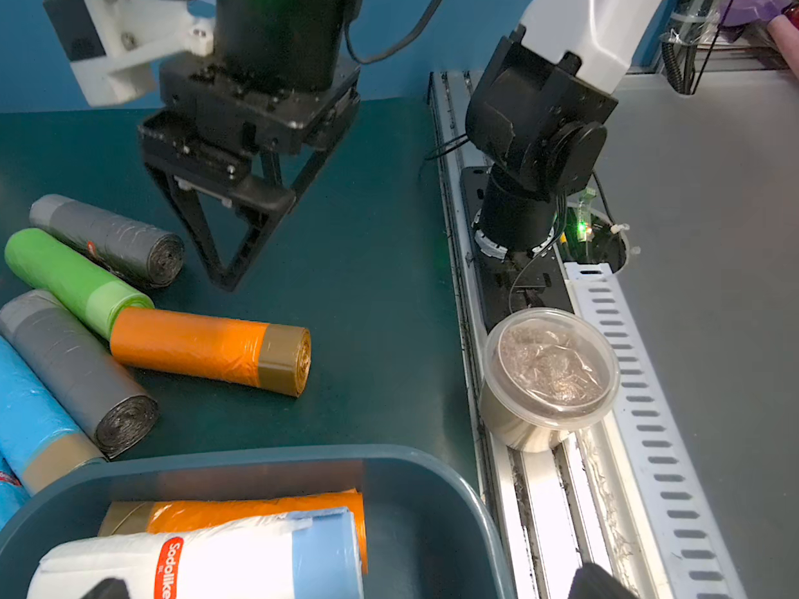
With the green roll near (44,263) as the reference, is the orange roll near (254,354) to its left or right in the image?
right
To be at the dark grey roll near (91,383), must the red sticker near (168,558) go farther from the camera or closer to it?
farther
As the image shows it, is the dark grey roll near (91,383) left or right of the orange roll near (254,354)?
left
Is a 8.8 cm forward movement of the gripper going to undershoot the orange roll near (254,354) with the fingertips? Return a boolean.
true
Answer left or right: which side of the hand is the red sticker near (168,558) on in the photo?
left
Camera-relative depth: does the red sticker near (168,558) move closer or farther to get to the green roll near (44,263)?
farther
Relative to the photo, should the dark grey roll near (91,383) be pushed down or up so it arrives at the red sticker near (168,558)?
down
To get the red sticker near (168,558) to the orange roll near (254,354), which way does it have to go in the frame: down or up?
up
